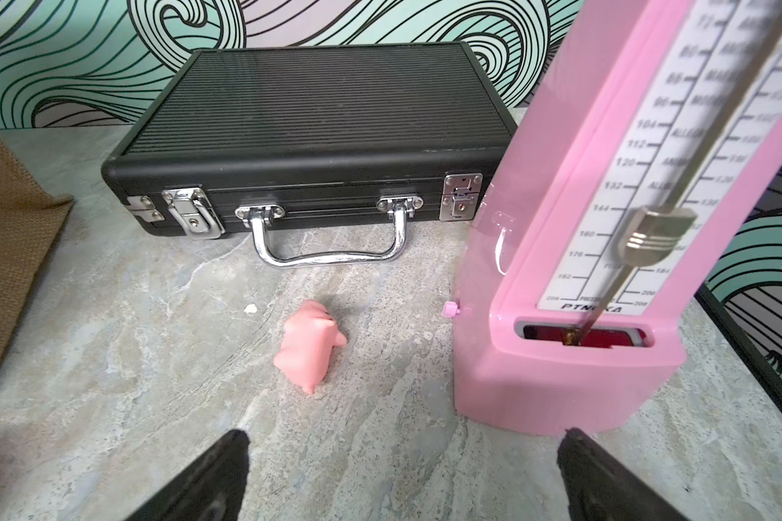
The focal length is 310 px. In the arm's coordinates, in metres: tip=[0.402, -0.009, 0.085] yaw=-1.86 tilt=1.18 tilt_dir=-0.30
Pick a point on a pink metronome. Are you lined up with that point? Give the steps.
Pink metronome: pixel (685, 85)
Going straight down, the gripper lands at: (390, 491)
Error right in the picture: about 0.073 m
Error up in the picture: about 0.066 m
Picture right, in the arm's axes = (cos(yaw), sin(yaw)) = (cos(-1.86), sin(-1.86)) = (-0.285, -0.958)
Picture up, in the arm's axes = (-sin(yaw), cos(yaw)) = (0.958, -0.285)
Move = error right * picture right + error up * picture up = 0.073 * (-0.285, -0.958) + 0.066 * (0.958, -0.285) = (0.042, -0.089) m
Target = tip + move = (0.402, -0.009) + (0.042, -0.089) = (0.444, -0.098) m
Distance to move = sqrt(0.042^2 + (-0.089)^2) = 0.098 m
Lined up (within 0.02 m)? 0.098 >= 0.02, so no
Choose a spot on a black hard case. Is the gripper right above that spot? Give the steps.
Black hard case: pixel (315, 129)
Going straight down, the gripper lands at: (390, 491)
Error right in the picture: about -0.065 m
Error up in the picture: about 0.211 m
Picture right, in the arm's axes = (cos(yaw), sin(yaw)) = (cos(-1.86), sin(-1.86)) = (-0.285, -0.958)
Picture up, in the arm's axes = (-sin(yaw), cos(yaw)) = (0.958, -0.285)
Move = error right * picture right + error up * picture up = -0.065 * (-0.285, -0.958) + 0.211 * (0.958, -0.285) = (0.221, 0.002) m
Target = tip + move = (0.402, -0.009) + (0.221, 0.002) = (0.623, -0.007) m
Distance to move = sqrt(0.221^2 + 0.002^2) = 0.221 m
Lined up (within 0.02 m)? 0.221 >= 0.02, so no
